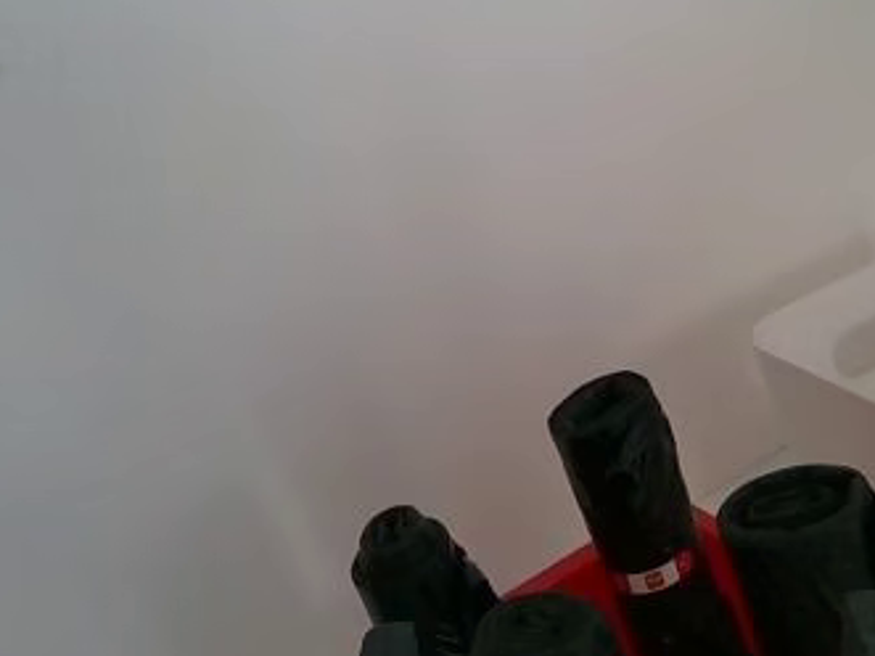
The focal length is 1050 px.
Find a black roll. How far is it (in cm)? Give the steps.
Position in the image: (611, 432)
Opposite edges: (609, 569), (697, 535)
Apparent size = √((697 − 609)² + (569 − 535)²) = 94 px
True size ≈ 3.9 cm
Distance = focal length × true size / apparent size = 1050 × 3.9 / 94 = 43.6 cm
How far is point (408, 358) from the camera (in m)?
0.536
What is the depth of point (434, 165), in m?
0.523
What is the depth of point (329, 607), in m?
0.539
